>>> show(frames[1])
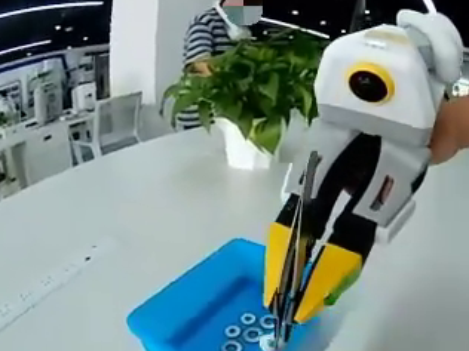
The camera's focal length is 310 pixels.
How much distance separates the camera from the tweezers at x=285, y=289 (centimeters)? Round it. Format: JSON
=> {"result_cm": 16}
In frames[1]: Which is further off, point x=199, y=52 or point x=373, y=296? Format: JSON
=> {"result": "point x=199, y=52"}
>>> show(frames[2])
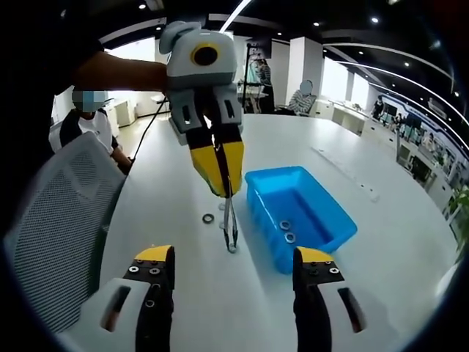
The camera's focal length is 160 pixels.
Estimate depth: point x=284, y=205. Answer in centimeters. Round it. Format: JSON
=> {"result_cm": 27}
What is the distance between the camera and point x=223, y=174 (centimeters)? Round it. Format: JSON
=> {"result_cm": 14}
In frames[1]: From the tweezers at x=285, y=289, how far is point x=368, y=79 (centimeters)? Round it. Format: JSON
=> {"result_cm": 12}
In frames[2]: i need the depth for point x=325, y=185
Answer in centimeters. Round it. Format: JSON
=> {"result_cm": 32}
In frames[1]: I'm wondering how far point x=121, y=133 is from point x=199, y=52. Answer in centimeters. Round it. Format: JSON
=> {"result_cm": 135}
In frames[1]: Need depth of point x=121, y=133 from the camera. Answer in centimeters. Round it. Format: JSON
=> {"result_cm": 253}
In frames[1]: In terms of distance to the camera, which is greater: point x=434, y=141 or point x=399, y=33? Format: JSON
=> {"result": "point x=434, y=141"}
